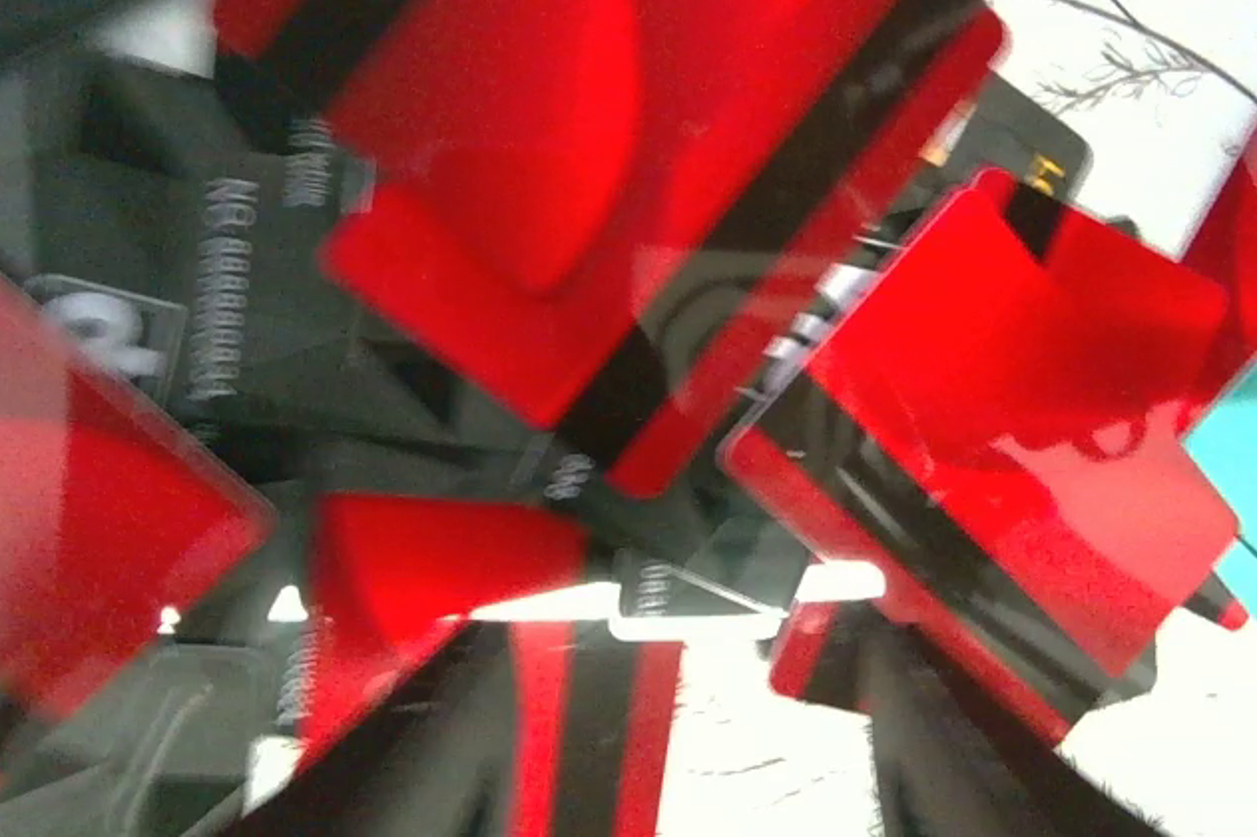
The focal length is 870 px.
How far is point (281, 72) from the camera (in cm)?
10.3
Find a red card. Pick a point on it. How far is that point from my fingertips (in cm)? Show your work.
Where the fingertips would meet: pixel (695, 668), depth ≈ 9.5 cm
Red card: pixel (965, 457), depth ≈ 13.4 cm
Ahead = object depth − fingertip depth = 13.4 − 9.5 = 3.9 cm
Right of the fingertips ≈ 4.3 cm
Down from the fingertips ≈ -1.9 cm
Distance = √(ahead² + right² + down²) = √(3.9² + 4.3² + (-1.9)²) = 6.1 cm
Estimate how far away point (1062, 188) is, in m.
0.131
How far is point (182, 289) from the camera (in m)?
0.105
